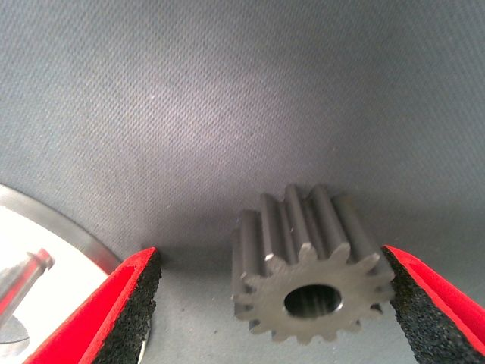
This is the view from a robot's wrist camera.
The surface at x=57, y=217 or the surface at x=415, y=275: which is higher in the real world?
The surface at x=415, y=275.
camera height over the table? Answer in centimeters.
7.3 cm.
